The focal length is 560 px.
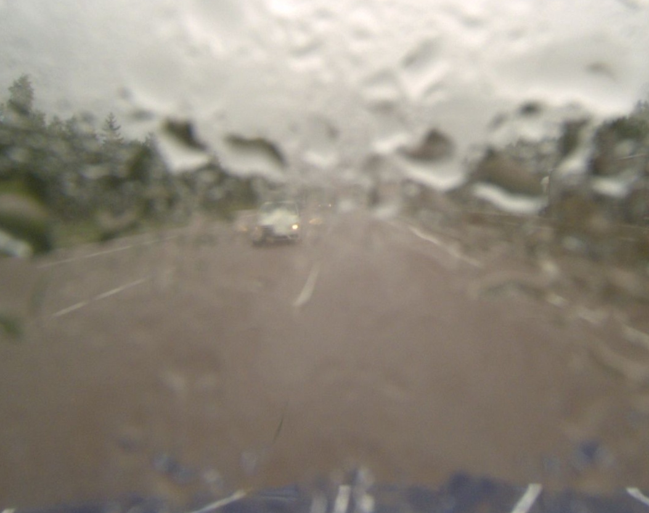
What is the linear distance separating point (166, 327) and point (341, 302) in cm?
271

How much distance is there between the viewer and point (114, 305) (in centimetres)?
964

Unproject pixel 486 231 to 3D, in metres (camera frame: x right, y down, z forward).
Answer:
(4.71, -0.75, 16.13)

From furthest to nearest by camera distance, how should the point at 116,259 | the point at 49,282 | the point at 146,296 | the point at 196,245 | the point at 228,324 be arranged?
1. the point at 196,245
2. the point at 116,259
3. the point at 49,282
4. the point at 146,296
5. the point at 228,324

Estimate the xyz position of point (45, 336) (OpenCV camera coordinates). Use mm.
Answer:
(-3622, 1008, 7557)

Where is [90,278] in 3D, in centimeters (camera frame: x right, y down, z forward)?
(-535, 45, 1315)

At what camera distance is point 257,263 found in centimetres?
1508

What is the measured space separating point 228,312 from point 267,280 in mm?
3285

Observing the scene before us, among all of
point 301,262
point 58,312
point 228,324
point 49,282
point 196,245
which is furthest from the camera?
point 196,245

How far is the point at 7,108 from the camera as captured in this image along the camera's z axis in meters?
46.7

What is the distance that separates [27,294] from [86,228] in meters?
39.6

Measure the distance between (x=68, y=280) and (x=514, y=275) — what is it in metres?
9.77

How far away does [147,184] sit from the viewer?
68475 millimetres

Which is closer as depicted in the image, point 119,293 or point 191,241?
point 119,293

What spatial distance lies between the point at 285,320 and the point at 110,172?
52.8 m

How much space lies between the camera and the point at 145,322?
827 cm

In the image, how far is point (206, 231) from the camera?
31651mm

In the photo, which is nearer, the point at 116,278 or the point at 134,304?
the point at 134,304

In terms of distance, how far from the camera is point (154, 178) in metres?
69.1

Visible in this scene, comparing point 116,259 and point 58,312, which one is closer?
point 58,312

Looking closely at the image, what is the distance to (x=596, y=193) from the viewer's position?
34.6m

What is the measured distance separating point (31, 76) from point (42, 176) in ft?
31.3

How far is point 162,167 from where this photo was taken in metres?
76.0
